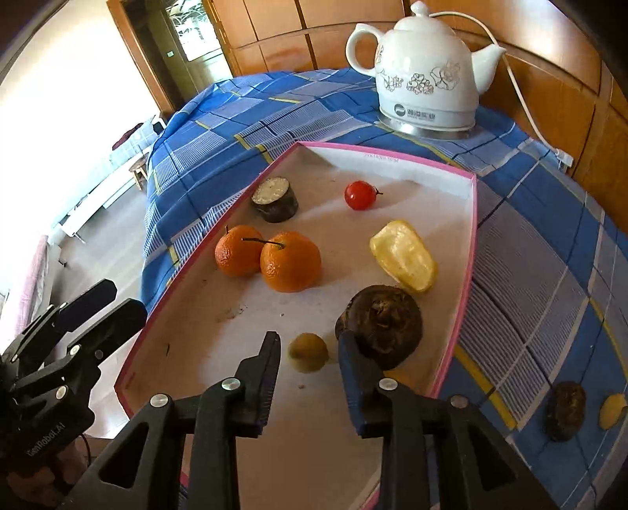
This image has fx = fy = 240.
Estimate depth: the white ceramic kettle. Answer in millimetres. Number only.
198
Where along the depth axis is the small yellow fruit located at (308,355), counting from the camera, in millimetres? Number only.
130
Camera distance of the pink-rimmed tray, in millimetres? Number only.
112
